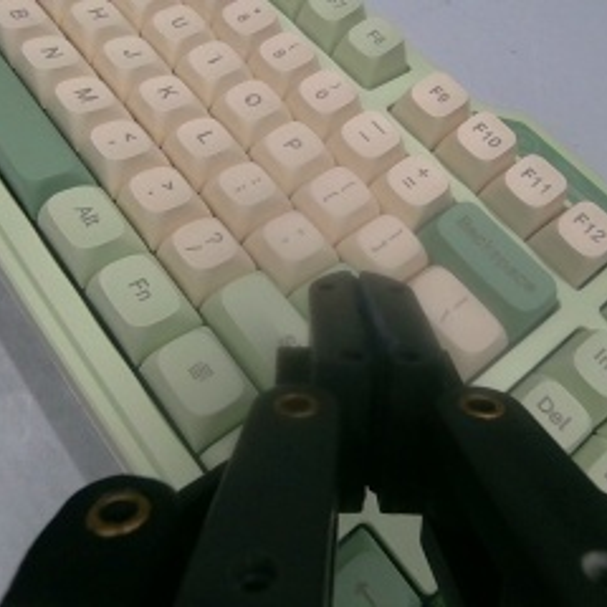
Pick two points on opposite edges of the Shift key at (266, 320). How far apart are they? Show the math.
Real span ≈ 1.6 cm
Edge pixels: (230, 348), (289, 304)
Span in pixels = √((289 − 230)² + (348 − 304)²) = 74 px
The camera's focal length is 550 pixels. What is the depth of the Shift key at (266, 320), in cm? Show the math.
Depth = focal length × real span / span in pixels = 550 × 1.6 / 74 = 11.9 cm
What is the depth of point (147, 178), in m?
0.135
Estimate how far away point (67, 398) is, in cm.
13.4
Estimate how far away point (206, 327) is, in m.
0.123
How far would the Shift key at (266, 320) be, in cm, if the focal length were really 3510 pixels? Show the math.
Depth = focal length × real span / span in pixels = 3510 × 1.6 / 74 = 75.9 cm
